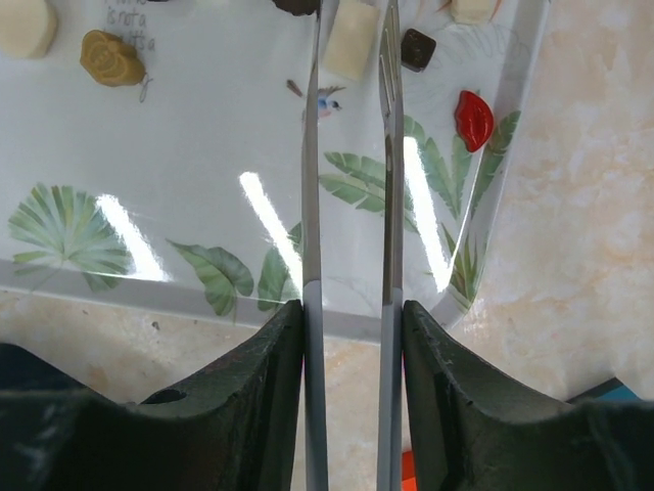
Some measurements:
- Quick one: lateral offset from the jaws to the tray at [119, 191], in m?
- Estimate: 0.138 m left.
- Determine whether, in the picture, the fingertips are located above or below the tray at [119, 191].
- In the picture, the fingertips are below the tray at [119, 191].
